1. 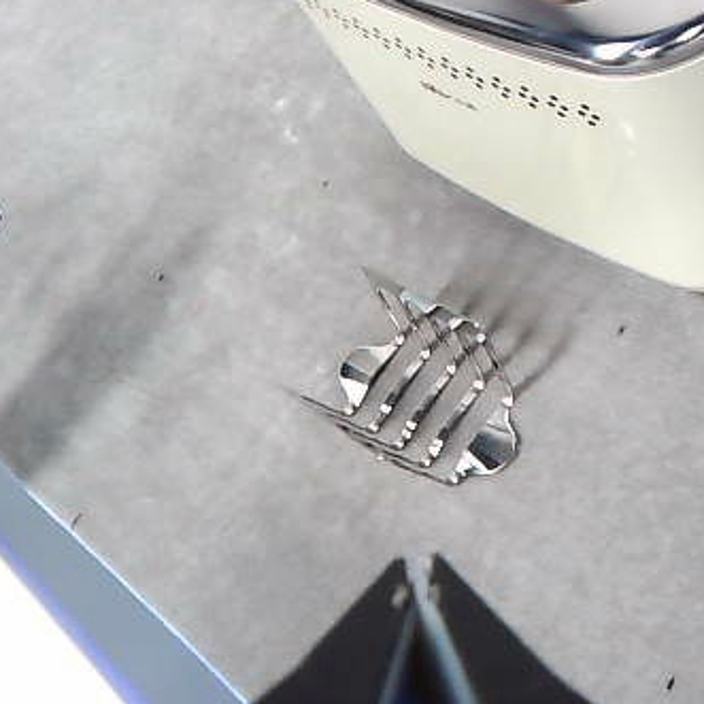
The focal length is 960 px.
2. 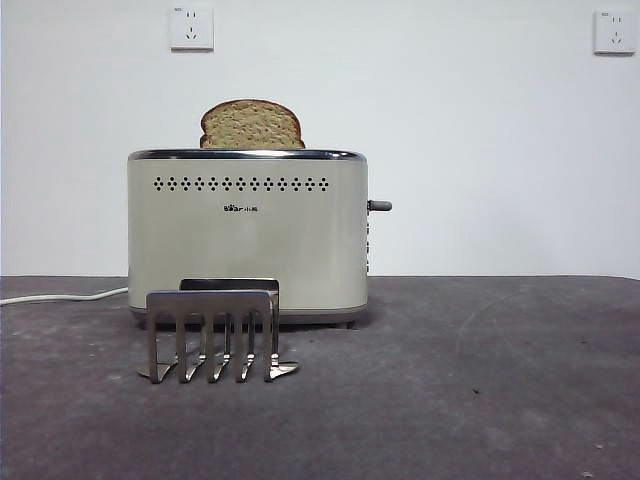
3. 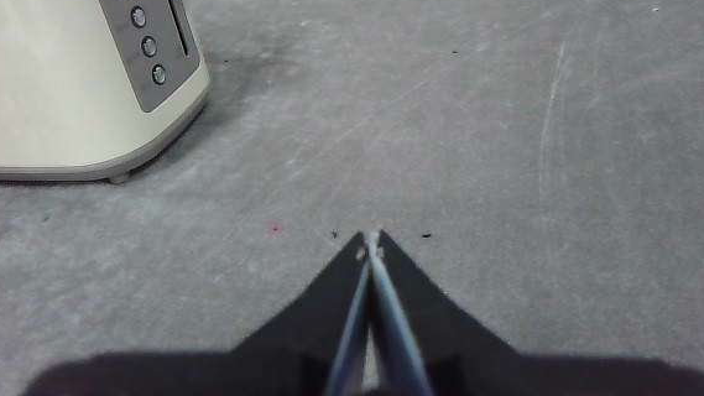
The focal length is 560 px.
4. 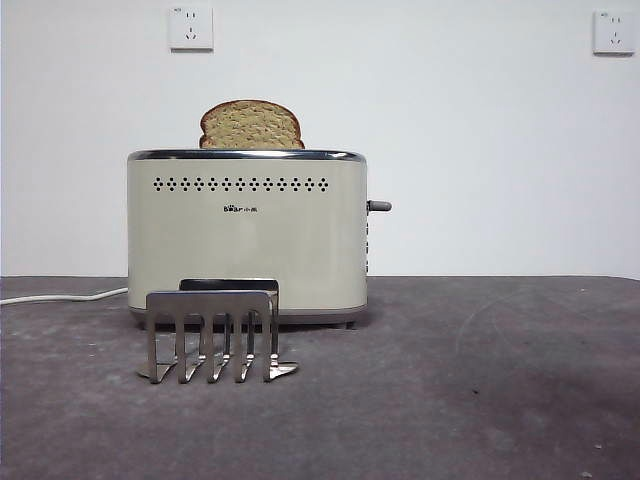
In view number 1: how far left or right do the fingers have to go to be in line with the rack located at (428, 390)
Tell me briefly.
Approximately 0.5 centimeters right.
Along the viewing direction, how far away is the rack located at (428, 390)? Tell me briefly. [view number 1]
Estimated at 49.6 centimeters.
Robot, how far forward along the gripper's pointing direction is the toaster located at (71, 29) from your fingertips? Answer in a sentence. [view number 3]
That'd be 22.3 centimeters.
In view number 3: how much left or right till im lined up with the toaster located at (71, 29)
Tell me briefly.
Probably 17.5 centimeters left.
